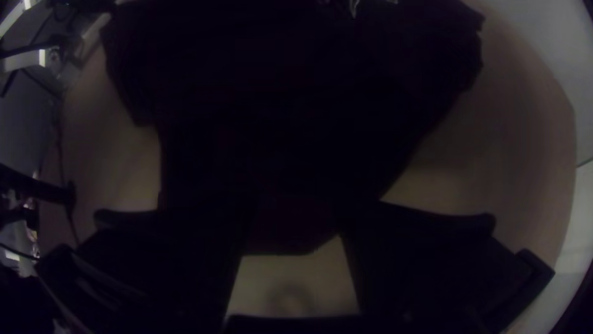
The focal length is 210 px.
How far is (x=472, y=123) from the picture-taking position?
0.493 ft

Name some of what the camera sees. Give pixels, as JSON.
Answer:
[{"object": "shirt", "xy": [277, 124]}]

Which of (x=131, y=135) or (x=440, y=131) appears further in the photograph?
(x=131, y=135)

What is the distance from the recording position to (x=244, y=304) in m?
0.125

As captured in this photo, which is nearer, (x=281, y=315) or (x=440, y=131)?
(x=281, y=315)

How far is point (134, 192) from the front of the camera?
16.7 cm

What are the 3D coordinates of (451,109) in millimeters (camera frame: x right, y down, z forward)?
(133, -27, 146)

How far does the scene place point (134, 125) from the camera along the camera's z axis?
7.62 inches

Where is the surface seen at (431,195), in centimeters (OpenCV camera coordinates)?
(10.4, 4.2, 13.7)

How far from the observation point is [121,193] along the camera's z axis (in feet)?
0.551

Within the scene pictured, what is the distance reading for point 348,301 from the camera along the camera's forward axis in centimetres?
11.9

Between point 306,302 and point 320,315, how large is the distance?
16 mm

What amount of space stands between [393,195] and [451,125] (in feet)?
0.301

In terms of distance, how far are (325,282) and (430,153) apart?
0.128 meters

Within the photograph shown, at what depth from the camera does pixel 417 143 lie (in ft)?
0.434

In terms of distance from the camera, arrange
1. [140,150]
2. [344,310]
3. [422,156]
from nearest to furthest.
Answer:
1. [344,310]
2. [422,156]
3. [140,150]

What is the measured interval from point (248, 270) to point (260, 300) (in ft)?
0.088

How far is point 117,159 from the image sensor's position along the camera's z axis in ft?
0.601
